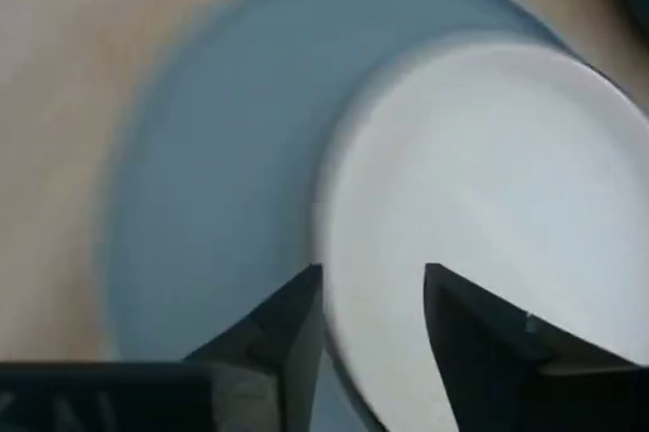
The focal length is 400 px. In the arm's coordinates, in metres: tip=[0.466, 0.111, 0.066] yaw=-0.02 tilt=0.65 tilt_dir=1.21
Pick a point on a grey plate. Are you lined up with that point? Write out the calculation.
Grey plate: pixel (204, 247)
Spot straight below the gripper: (329, 287)
Gap right in the image ≈ -0.046 m
Gap up in the image ≈ 0.014 m
Image right, in the arm's axes = (cos(yaw), sin(yaw)) = (cos(-0.02), sin(-0.02)) = (1.000, -0.020)
Image up, in the arm's axes = (-sin(yaw), cos(yaw)) = (0.020, 1.000)
Move = gap right × image right + gap up × image up = -0.046 × (1.000, -0.020) + 0.014 × (0.020, 1.000) = (-0.046, 0.015) m
Target = tip + move = (0.466, 0.111) + (-0.046, 0.015) = (0.420, 0.126) m
Length of the move = √((-0.046)² + 0.015²) = 0.048 m
Lined up (within 0.02 m)? 0.048 ≥ 0.02, so no
